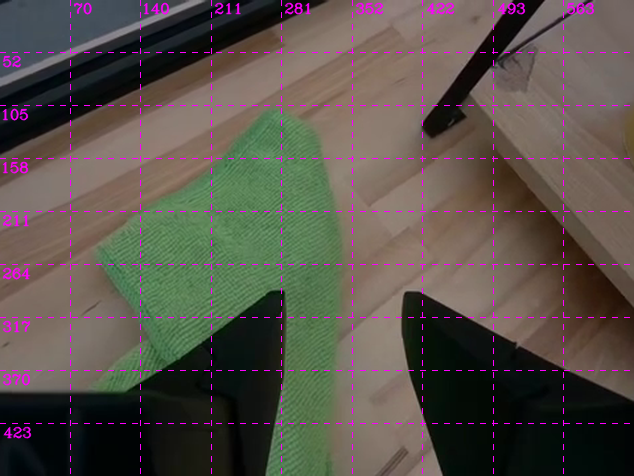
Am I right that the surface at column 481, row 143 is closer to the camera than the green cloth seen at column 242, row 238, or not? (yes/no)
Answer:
no
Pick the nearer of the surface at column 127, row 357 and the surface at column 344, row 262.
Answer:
surface at column 127, row 357
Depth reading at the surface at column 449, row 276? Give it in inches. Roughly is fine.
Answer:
10
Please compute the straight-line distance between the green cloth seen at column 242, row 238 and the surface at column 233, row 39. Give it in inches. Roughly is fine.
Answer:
5
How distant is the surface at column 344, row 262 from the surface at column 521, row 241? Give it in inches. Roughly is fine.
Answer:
4
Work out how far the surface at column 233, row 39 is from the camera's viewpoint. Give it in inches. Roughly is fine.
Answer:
10
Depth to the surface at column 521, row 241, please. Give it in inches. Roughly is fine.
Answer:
10
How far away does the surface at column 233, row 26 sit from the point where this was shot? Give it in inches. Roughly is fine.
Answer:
10
